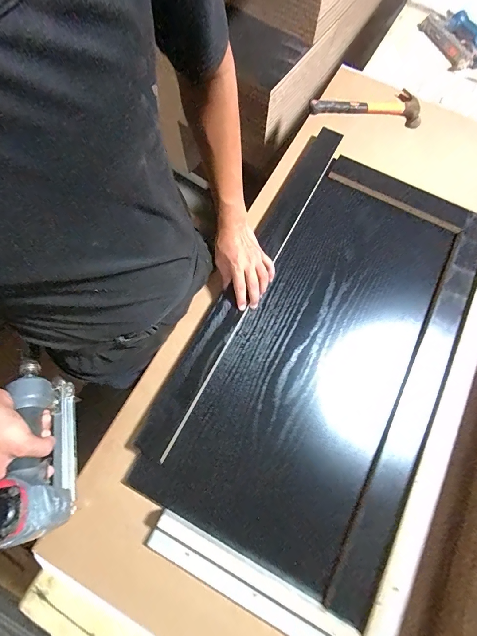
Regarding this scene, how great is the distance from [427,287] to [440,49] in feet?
2.568

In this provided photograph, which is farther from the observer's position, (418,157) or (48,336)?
(418,157)

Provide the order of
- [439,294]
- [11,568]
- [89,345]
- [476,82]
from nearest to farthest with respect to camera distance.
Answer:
[89,345] < [439,294] < [476,82] < [11,568]

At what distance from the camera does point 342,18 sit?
1.221m

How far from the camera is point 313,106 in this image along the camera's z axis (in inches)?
30.71

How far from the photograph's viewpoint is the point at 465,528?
0.497m

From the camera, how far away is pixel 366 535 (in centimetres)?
49.0

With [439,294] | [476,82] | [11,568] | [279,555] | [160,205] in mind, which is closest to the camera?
[160,205]

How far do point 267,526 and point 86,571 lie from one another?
0.924 ft

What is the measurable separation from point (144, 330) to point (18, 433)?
195mm

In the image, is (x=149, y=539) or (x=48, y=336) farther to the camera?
(x=149, y=539)

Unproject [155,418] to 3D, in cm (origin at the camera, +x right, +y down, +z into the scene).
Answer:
(-14.1, 17.0, 53.4)

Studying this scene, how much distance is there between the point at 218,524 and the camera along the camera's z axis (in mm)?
491

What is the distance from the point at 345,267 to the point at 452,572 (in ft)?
1.729

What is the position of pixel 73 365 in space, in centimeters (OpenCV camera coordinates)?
(-25.6, 7.3, 48.7)

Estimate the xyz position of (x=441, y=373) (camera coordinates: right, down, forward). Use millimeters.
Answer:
(374, 102, 578)

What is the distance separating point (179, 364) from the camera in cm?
55.9

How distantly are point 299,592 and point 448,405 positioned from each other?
1.299ft

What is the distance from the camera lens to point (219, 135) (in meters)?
0.445

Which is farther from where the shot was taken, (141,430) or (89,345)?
(141,430)

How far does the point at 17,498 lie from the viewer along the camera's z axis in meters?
0.354

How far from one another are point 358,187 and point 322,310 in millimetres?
302

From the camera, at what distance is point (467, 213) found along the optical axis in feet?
2.163
